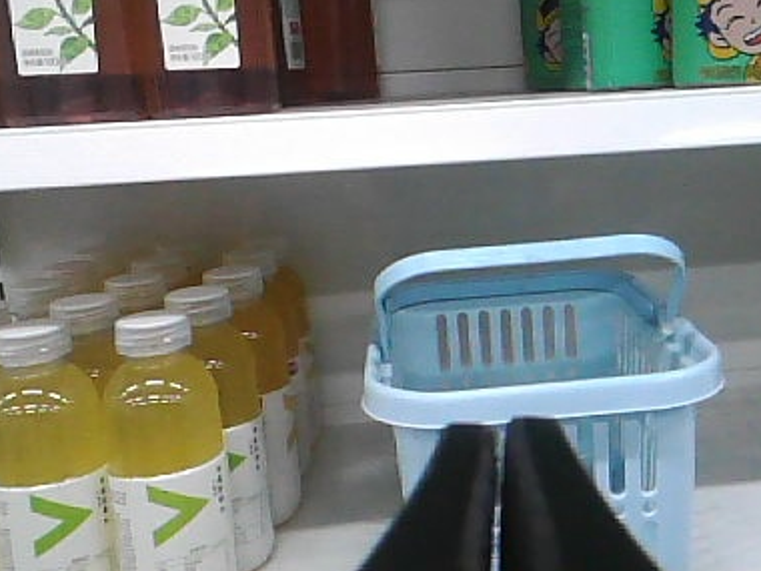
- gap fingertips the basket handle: 42.2 cm
